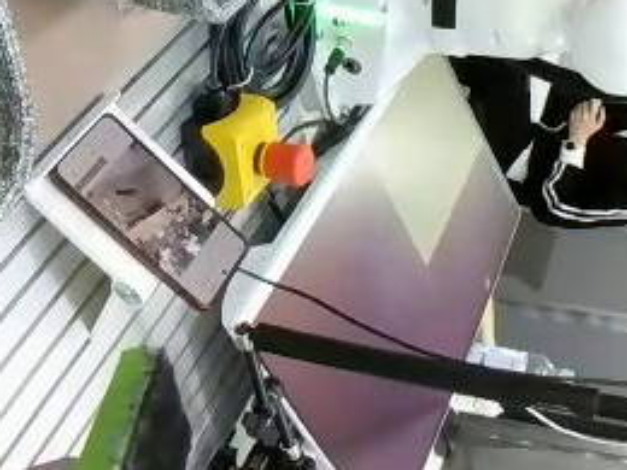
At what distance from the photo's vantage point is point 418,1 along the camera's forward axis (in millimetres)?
874

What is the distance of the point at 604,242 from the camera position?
3828 mm

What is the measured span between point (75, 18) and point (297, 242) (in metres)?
0.36

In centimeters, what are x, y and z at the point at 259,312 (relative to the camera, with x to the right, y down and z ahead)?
(-5.0, 7.1, 79.3)

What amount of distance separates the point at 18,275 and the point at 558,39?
22.33 inches

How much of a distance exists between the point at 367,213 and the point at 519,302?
9.286 ft

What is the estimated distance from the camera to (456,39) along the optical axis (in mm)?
890

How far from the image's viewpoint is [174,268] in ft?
2.03

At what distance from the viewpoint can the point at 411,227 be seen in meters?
1.07

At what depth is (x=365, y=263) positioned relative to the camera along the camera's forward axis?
971 mm

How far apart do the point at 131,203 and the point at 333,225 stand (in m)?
0.35

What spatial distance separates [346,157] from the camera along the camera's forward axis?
0.96m

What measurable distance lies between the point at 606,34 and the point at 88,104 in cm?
48.1

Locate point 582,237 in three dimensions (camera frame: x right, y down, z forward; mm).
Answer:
(1225, 28, 3867)

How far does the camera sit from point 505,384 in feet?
1.99

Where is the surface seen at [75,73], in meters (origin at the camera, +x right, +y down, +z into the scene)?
(-0.169, -0.110, 0.593)

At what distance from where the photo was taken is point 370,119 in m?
1.01
